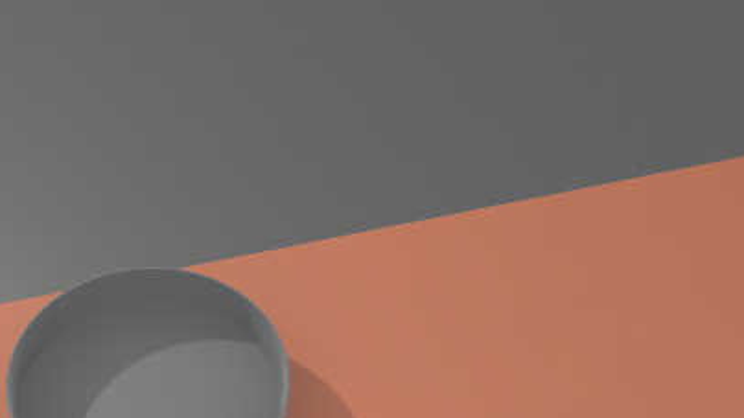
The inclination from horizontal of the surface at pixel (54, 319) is 84°.
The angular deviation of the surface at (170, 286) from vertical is 6°.
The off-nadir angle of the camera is 44°.
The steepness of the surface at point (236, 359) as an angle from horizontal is 0°.
